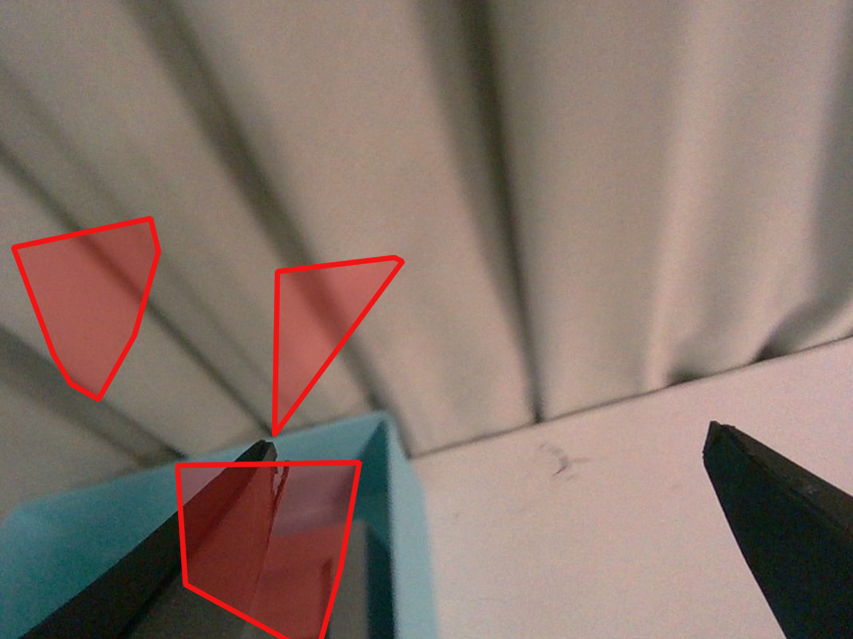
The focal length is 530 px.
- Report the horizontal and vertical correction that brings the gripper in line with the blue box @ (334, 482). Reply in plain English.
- Jog 8.2 centimeters to the left and 25.1 centimeters down.
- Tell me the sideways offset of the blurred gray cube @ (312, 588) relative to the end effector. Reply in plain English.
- My estimate is 7.9 centimeters to the left.
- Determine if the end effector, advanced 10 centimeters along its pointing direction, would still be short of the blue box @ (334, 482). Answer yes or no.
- yes
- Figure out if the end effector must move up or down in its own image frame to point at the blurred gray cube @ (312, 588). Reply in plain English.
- Shift down, then it points at the blurred gray cube @ (312, 588).
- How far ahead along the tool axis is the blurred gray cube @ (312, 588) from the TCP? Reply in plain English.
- The blurred gray cube @ (312, 588) is 12.4 centimeters ahead.
